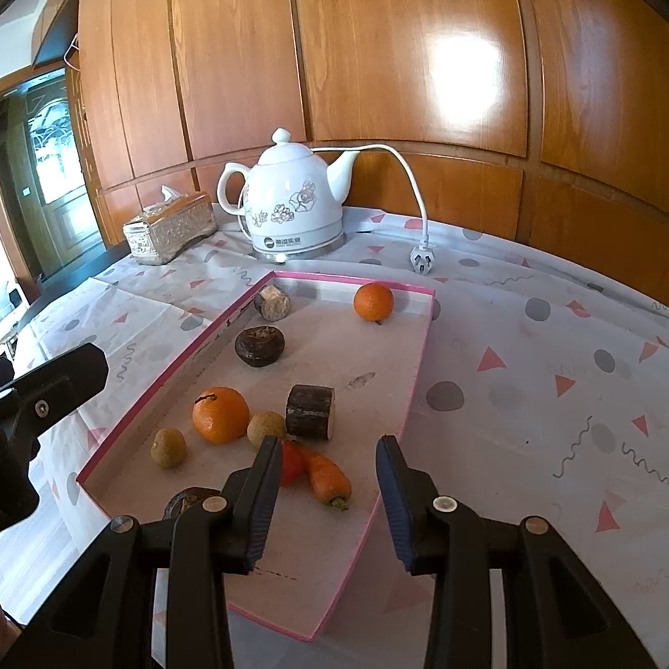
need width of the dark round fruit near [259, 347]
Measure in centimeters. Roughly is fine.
4
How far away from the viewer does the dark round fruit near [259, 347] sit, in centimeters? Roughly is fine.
26
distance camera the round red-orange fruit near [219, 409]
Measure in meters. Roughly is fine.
0.20
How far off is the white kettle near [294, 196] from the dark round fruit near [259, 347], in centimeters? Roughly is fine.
25
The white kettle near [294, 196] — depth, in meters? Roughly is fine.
0.39
